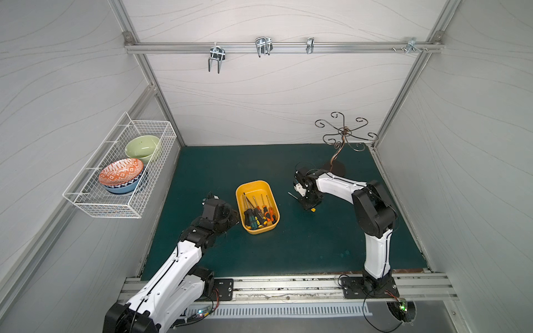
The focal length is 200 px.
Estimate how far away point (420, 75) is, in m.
0.91
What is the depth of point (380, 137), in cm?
118.7
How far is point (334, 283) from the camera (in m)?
0.79
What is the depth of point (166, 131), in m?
0.75
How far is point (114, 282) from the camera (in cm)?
72.5
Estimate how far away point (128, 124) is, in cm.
75.0
